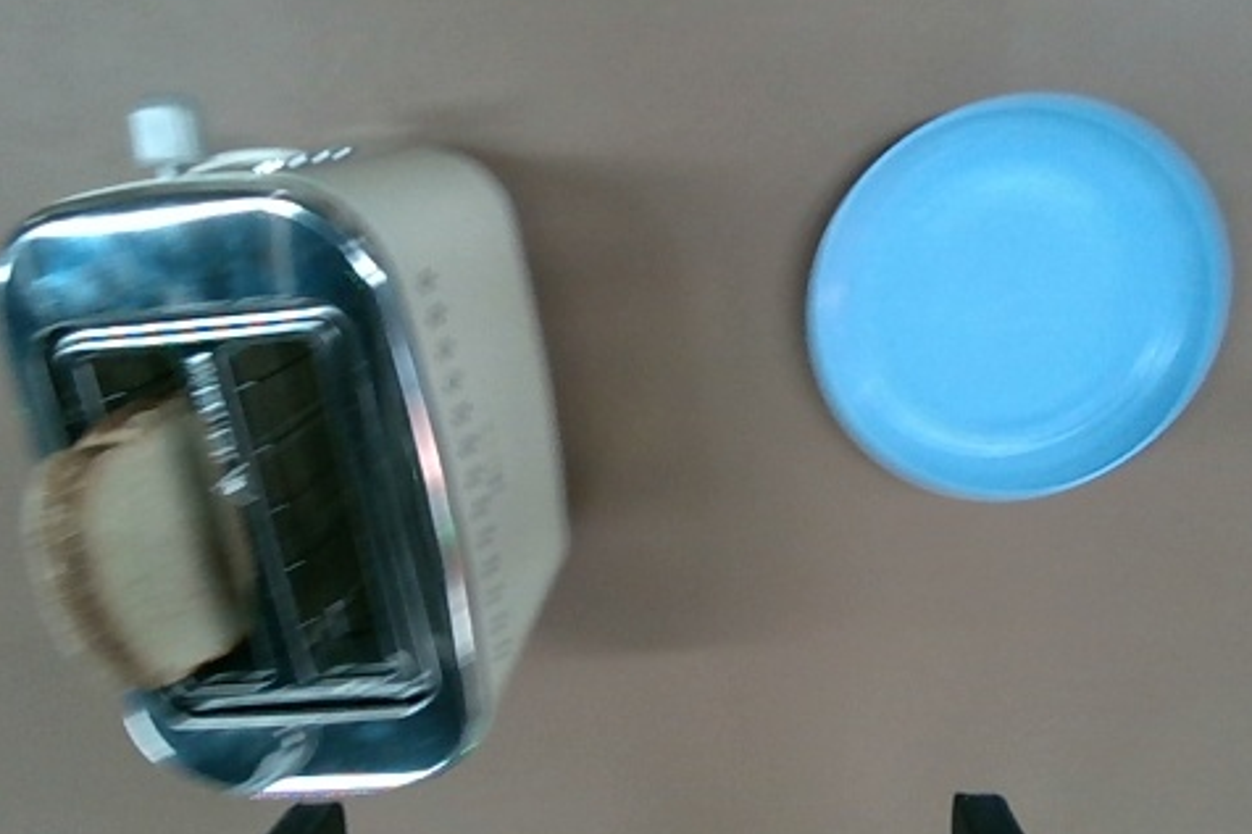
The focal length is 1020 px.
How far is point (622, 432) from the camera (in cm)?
55.4
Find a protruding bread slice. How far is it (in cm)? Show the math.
Location: (138, 553)
Edge pixels: (85, 435), (189, 674)
Size in the image = √((189 - 85)² + (674 - 435)²) = 261 px
Physical size ≈ 9.7 cm
Depth = focal length × physical size / size in the image = 1020 × 9.7 / 261 = 37.9 cm
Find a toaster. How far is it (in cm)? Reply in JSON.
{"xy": [335, 309], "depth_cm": 34.9}
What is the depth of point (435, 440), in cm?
37.0
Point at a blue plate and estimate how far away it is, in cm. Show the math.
Location: (1019, 290)
Edge pixels: (808, 297), (1229, 297)
Size in the image = 1229 - 808 = 421 px
Physical size ≈ 20.5 cm
Depth = focal length × physical size / size in the image = 1020 × 20.5 / 421 = 49.7 cm
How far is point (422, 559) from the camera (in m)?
0.385
